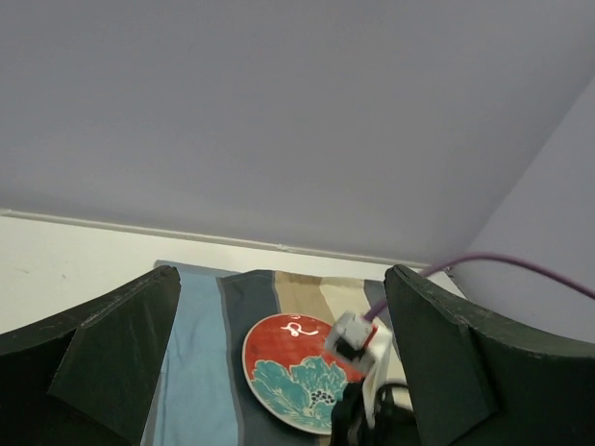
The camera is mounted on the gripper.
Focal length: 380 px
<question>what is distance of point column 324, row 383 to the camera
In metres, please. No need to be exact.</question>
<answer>0.58</answer>
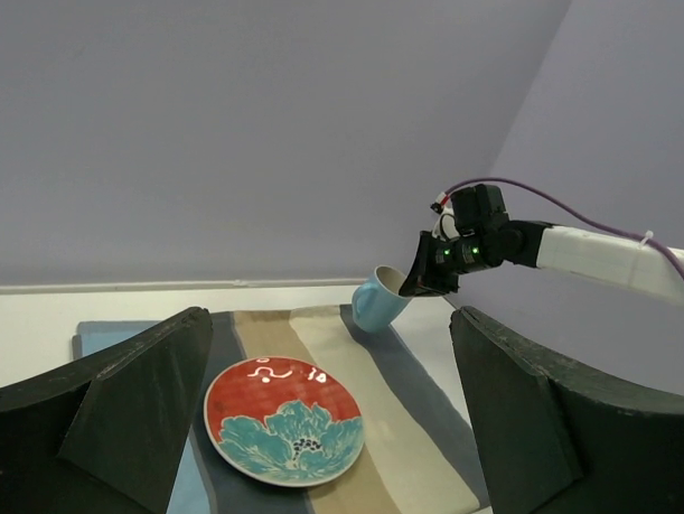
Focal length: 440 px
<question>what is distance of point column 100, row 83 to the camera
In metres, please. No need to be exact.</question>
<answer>0.59</answer>
